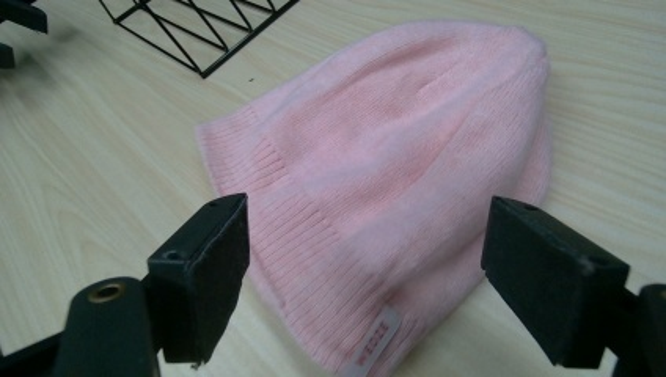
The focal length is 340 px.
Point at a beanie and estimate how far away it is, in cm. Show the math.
Location: (393, 157)
Endpoints: (338, 54), (467, 293)
Span in pixels = sqrt((467 - 338)**2 + (293 - 54)**2) = 272 px
Real span ~ 15.9 cm
Depth = focal length * real span / span in pixels = 340 * 15.9 / 272 = 19.9 cm
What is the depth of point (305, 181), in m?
0.194
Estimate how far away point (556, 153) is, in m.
0.193
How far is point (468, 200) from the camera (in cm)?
15.7
